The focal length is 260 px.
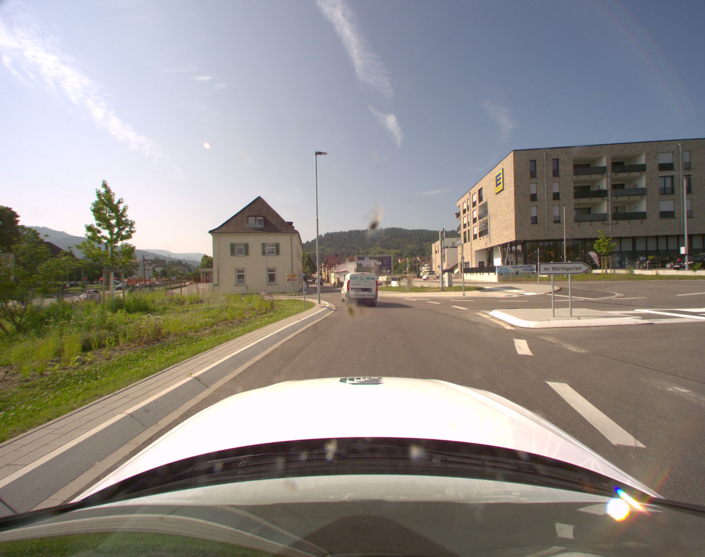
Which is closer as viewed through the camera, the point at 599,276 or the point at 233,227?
the point at 599,276

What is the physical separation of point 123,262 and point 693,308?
24.7m

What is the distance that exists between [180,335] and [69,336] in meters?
2.05

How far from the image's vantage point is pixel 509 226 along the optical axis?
37511 millimetres

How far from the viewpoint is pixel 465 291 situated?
23.5 m

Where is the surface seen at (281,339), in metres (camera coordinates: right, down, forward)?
(-1.91, 1.55, 6.64)

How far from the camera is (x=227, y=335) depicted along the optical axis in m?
6.39

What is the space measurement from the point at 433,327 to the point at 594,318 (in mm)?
5170

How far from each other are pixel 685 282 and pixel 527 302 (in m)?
13.6

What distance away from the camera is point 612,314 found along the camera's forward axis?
347 inches

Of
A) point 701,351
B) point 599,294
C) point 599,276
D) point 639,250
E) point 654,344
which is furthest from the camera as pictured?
point 639,250

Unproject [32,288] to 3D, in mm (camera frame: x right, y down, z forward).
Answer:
(-9094, 313, 7380)

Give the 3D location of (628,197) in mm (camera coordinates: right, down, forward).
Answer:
(35499, -10304, 34545)

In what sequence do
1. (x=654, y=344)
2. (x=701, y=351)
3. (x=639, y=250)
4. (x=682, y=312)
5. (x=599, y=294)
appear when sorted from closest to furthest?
(x=701, y=351)
(x=654, y=344)
(x=682, y=312)
(x=599, y=294)
(x=639, y=250)

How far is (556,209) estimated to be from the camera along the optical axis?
116 ft

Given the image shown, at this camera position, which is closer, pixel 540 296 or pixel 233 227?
pixel 540 296

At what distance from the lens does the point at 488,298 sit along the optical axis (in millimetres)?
17742

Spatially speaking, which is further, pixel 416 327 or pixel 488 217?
pixel 488 217

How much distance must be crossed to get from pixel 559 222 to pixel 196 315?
42386 millimetres

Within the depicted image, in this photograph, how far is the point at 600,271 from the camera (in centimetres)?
3036

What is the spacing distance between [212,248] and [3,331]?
30.4m

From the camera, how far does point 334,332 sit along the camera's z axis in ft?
24.2

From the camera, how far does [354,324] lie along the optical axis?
8550 millimetres
